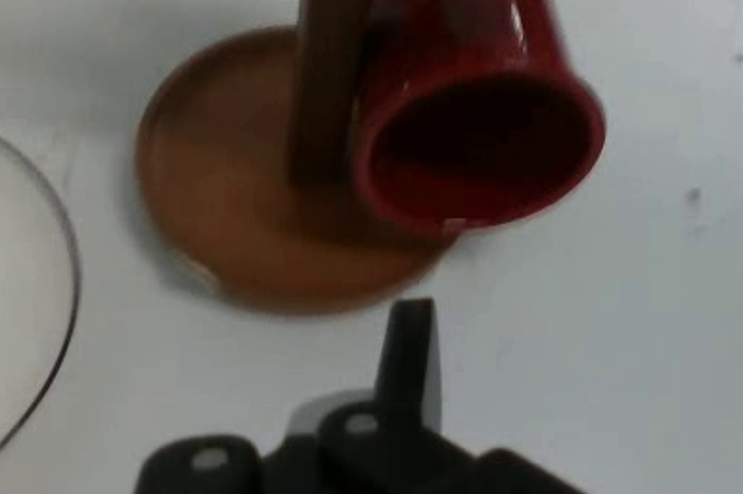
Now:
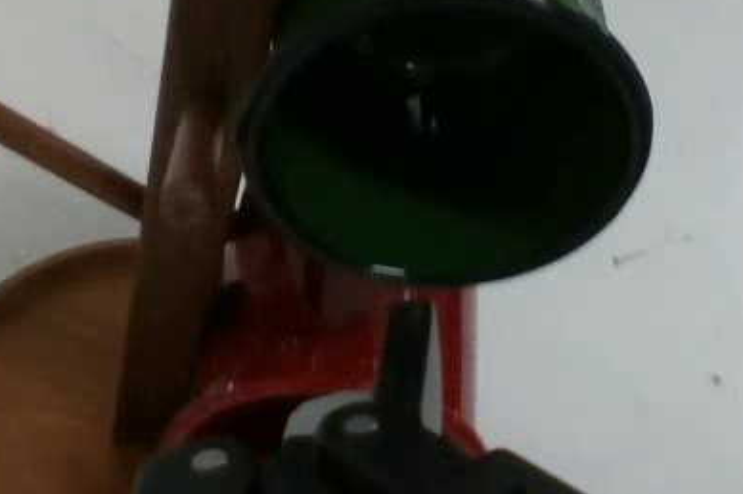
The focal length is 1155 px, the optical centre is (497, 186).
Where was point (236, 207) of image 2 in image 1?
out of view
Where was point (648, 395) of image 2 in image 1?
[688, 80]
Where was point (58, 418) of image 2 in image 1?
[240, 173]
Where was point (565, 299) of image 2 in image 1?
[604, 18]
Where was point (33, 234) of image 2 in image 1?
[164, 43]
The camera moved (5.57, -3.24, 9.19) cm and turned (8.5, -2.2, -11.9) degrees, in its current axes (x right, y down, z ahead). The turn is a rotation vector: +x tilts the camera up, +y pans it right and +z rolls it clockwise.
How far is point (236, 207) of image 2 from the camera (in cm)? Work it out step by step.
In image 1: out of view, so can't triangulate
Depth ~ 31.5 cm
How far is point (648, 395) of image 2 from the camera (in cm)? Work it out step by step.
In image 1: (688, 80)
Lens distortion: small
Corrected for the turn = (688, 80) rotated by (-8.5, 2.2, 11.9) degrees = (734, 297)
Shift in y = 297 - 395 = -98 px
Pixels from centre = 297 - 186 = 111 px
Depth = (focal length * move down - pixels from centre * move ahead) / shift = (1155 * (-3.24) - 111 * 9.19) / (-98) = (-3742.2 - 1020.09) / (-98) = -4762.29 / (-98) = 48.6 cm
